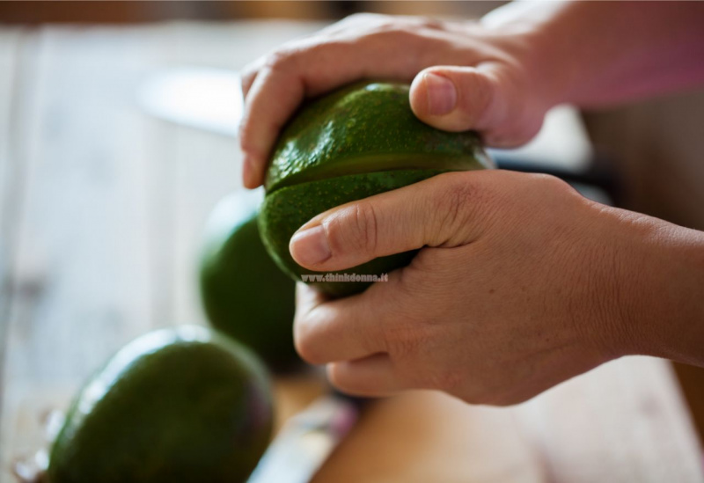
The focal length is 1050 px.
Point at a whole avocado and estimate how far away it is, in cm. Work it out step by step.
Location: (354, 167)
Edge pixels: (260, 232), (421, 121)
Span in pixels = √((421 − 260)² + (232 − 121)²) = 196 px
Real span ≈ 6.3 cm
Distance from the camera = focal length × real span / span in pixels = 1050 × 6.3 / 196 = 33.8 cm
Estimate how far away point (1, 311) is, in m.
0.496
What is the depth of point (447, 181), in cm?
32.4
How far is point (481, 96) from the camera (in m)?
0.352
